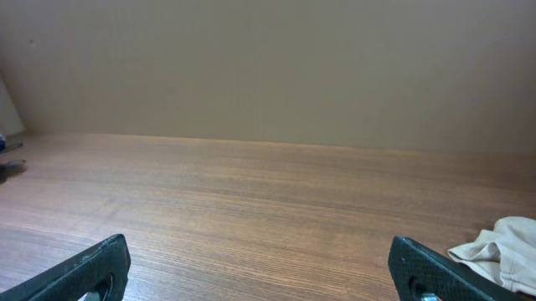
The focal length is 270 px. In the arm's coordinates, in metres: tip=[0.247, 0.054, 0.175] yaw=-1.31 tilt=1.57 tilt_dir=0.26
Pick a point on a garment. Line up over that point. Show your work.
Garment: at (499, 256)
Spot straight below the gripper: below the picture
Gap right in the picture ≈ 0.239 m
Gap up in the picture ≈ 0.142 m
Picture right, in the arm's axes = (cos(yaw), sin(yaw)) = (cos(-1.31), sin(-1.31)) = (0.258, -0.966)
Picture up, in the arm's axes = (-sin(yaw), cos(yaw)) = (0.966, 0.258)
Move = gap right × picture right + gap up × picture up = 0.239 × (0.258, -0.966) + 0.142 × (0.966, 0.258) = (0.199, -0.194) m
Target = tip + move = (0.247, 0.054) + (0.199, -0.194) = (0.446, -0.140) m
Distance to move = √(0.199² + (-0.194)²) = 0.278 m
Lined up already (within 0.02 m)? 0.278 ≥ 0.02, so no
